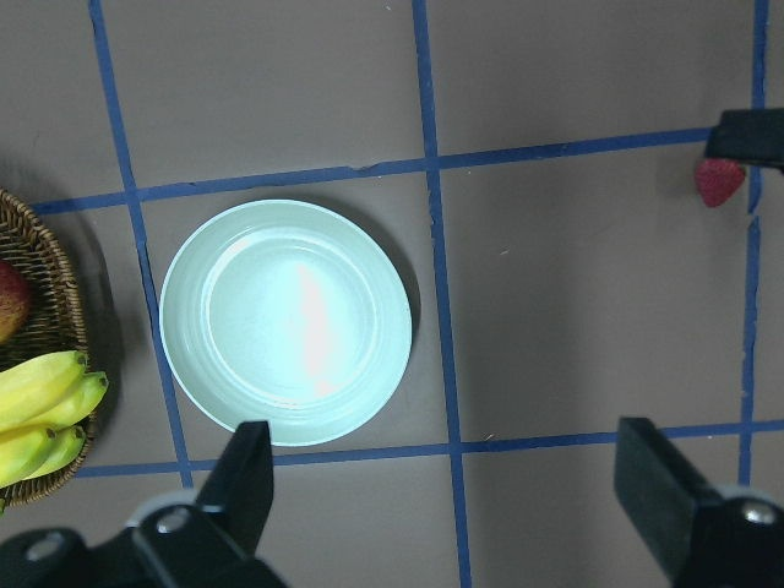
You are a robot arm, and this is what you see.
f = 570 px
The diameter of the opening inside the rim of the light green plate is 18.5 cm.
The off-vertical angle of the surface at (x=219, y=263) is 72°.
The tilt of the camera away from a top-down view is 13°.
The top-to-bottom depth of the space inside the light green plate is 1.8 cm.
